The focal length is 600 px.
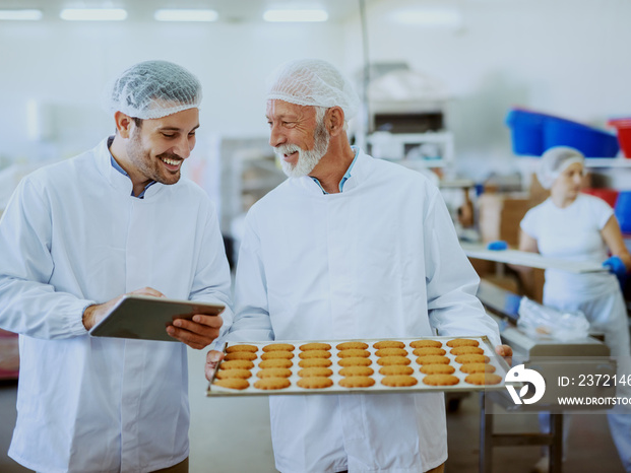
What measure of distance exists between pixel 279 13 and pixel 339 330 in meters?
6.94

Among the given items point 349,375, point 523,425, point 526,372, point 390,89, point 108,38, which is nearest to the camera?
point 349,375

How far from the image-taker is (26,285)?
4.77ft

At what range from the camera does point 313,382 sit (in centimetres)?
136

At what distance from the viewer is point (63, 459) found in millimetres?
1485

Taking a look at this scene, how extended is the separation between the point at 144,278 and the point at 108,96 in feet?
1.71

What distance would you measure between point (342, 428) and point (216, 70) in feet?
25.9

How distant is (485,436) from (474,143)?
5827 mm

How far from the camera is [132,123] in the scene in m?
1.59

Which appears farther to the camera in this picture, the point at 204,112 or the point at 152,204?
the point at 204,112

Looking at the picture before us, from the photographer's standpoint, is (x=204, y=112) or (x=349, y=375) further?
(x=204, y=112)

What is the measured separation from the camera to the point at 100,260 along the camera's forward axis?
154 centimetres

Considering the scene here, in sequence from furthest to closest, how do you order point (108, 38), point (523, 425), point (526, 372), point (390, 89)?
point (108, 38), point (390, 89), point (523, 425), point (526, 372)

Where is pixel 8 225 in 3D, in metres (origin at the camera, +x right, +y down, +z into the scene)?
(-0.75, -0.03, 1.49)

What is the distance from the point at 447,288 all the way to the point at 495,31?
6.13 metres

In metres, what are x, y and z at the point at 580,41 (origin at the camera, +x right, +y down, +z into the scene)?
(2.47, -1.82, 5.61)

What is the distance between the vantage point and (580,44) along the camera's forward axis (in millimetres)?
5610

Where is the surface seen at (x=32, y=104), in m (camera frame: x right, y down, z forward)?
(-3.73, -1.74, 8.00)

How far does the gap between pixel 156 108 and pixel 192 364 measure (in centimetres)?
280

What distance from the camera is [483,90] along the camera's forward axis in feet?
24.3

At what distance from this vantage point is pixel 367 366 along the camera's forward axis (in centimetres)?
150

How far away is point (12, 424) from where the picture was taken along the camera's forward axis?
11.4ft
